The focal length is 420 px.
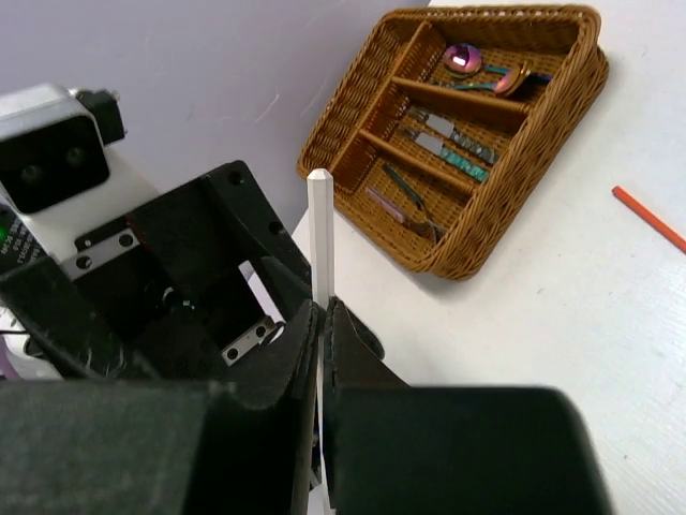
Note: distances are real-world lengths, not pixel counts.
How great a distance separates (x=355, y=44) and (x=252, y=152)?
0.251 metres

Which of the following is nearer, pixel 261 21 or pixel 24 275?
pixel 24 275

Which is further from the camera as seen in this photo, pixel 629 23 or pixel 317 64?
pixel 317 64

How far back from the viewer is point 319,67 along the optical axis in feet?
2.282

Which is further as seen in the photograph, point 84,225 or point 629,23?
point 629,23

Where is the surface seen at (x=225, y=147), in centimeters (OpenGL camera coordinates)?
(-19.4, 19.2, -69.0)

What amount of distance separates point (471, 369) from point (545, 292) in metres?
0.102

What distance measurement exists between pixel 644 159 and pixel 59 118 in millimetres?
418

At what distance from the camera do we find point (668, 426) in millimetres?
285

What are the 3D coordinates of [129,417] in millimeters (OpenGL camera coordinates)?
(-17, -12, -33)

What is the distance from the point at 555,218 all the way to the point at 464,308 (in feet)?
0.410

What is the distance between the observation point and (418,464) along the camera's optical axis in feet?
0.101

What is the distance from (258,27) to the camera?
631 mm

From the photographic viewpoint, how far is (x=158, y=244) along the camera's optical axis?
196 millimetres

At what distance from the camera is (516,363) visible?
0.379m

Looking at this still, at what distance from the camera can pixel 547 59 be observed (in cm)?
45.5

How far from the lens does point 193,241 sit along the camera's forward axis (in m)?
0.206
